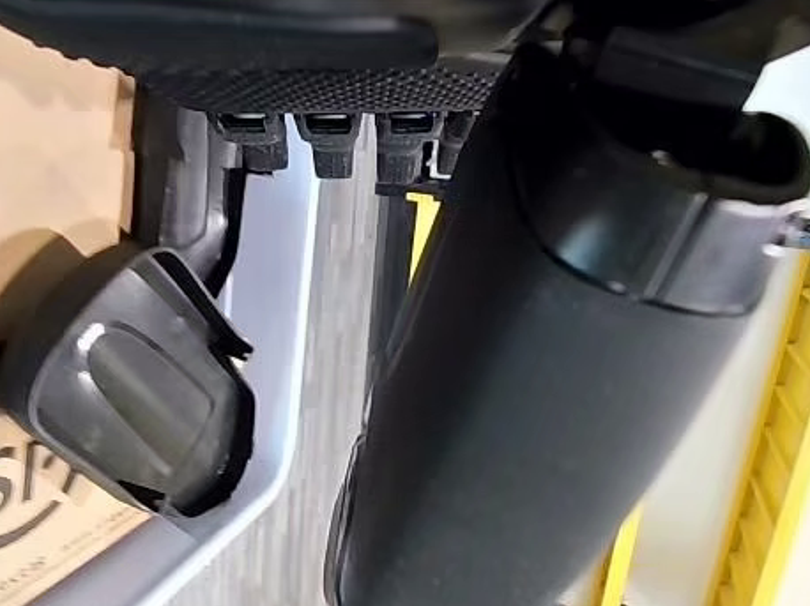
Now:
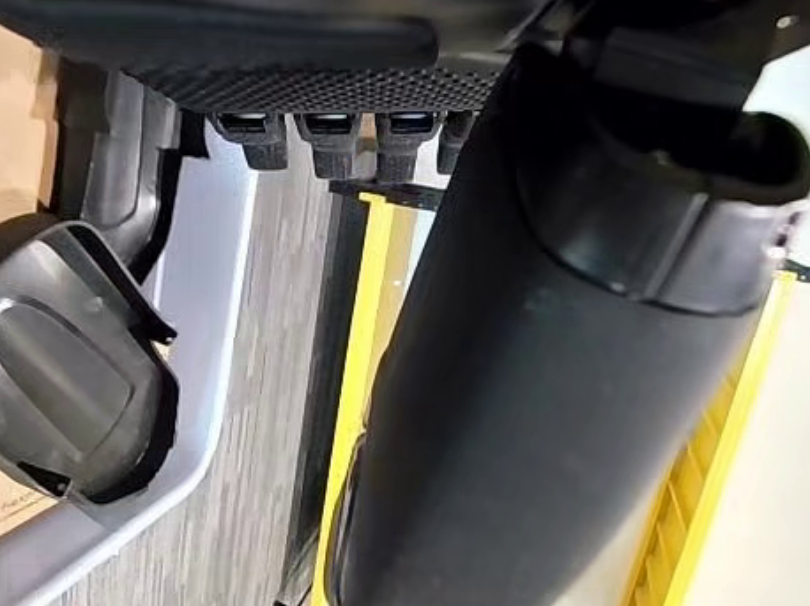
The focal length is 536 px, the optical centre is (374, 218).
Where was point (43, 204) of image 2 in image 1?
[124, 230]
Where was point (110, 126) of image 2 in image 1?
[183, 152]
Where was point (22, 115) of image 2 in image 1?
[102, 147]
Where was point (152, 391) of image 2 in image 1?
[230, 404]
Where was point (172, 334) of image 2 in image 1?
[248, 350]
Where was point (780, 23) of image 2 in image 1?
on the gripper
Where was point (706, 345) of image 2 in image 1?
on the gripper
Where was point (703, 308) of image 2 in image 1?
on the gripper
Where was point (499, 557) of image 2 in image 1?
on the gripper
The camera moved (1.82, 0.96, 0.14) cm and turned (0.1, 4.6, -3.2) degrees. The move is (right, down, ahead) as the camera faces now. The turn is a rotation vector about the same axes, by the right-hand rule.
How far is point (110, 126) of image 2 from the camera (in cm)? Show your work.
In image 1: (183, 152)
Lens distortion: small
Without the rotation = (183, 152) rotated by (-0.1, -4.6, 3.2) degrees = (137, 139)
Parallax in x = 137 − 110 = 27 px
Pixels from centre = 137 − 374 = -237 px
Depth = (focal length × move right − pixels from centre × move ahead) / parallax = (536 × 1.82 − (-237) × 0.14) / 27 = (975.52 − (-33.18)) / 27 = 1008.7 / 27 = 37.4 cm
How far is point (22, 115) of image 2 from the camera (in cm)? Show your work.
In image 1: (102, 147)
Lens distortion: small
Without the rotation = (102, 147) rotated by (-0.1, -4.6, 3.2) degrees = (50, 128)
Parallax in x = 50 − 22 = 28 px
Pixels from centre = 50 − 374 = -324 px
Depth = (focal length × move right − pixels from centre × move ahead) / parallax = (536 × 1.82 − (-324) × 0.14) / 28 = (975.52 − (-45.36)) / 28 = 1020.88 / 28 = 36.5 cm
